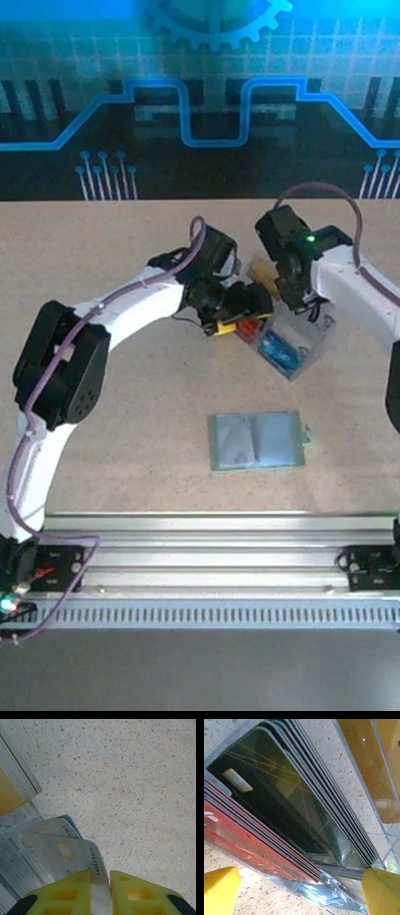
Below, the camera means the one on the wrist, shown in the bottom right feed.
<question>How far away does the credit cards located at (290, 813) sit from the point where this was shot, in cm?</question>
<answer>roughly 6.7 centimeters</answer>
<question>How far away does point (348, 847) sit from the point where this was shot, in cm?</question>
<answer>roughly 7.9 centimeters</answer>
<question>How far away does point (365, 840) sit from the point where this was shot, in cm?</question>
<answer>roughly 7.9 centimeters</answer>
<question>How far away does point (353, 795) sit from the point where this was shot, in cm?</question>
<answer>roughly 18.8 centimeters</answer>
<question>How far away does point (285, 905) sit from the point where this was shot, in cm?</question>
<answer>roughly 16.0 centimeters</answer>
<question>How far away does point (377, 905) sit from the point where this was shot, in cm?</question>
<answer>roughly 7.6 centimeters</answer>
